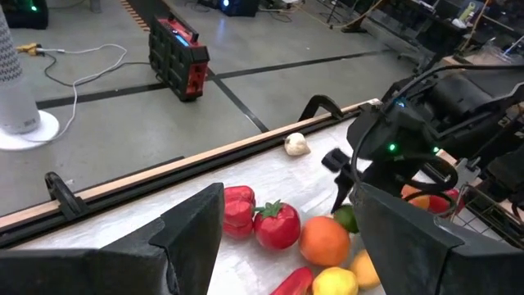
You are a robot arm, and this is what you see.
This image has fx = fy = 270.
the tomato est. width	6.7 cm
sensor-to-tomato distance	37.9 cm
